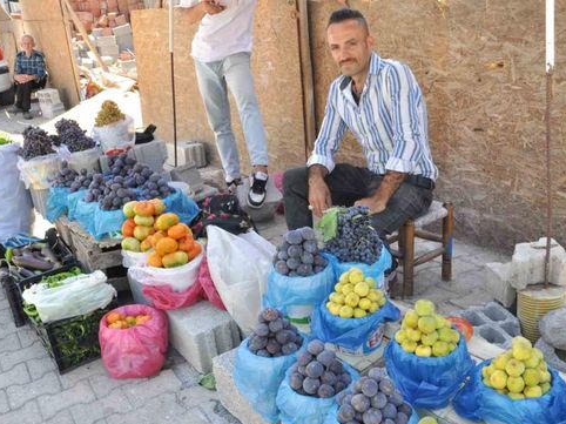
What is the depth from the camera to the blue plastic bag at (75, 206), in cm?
475.8
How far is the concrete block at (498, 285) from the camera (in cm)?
360.2
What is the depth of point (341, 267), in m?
3.195
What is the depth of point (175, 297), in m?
3.707
